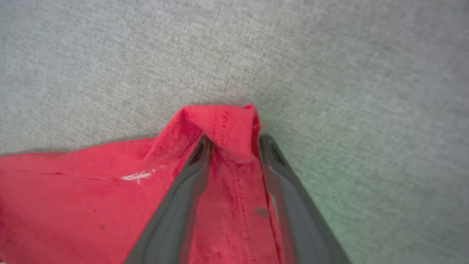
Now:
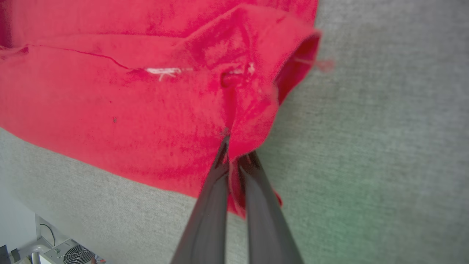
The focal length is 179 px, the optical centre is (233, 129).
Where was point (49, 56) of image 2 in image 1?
[34, 173]
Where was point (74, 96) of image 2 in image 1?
[66, 219]
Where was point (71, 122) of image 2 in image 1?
[59, 230]
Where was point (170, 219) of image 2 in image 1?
out of view
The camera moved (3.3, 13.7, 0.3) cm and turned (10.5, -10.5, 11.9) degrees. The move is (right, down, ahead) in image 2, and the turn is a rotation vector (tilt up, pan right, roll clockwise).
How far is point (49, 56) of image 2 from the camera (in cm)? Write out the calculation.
In image 1: (34, 173)
Lens distortion: too large to triangulate
Depth ≈ 12.9 cm
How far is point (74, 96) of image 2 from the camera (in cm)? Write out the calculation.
In image 1: (66, 219)
Lens distortion: too large to triangulate
Depth ≈ 12.7 cm
